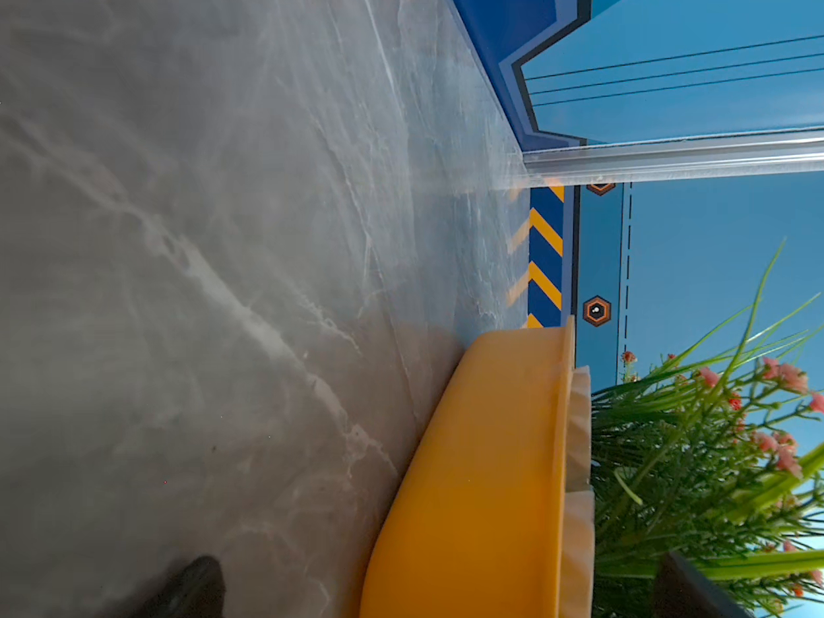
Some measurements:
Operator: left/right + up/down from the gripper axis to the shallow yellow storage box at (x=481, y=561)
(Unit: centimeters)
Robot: 1.4 centimeters to the right, 4.5 centimeters down.
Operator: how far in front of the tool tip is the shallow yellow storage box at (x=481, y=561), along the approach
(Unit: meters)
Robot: About 0.037 meters.
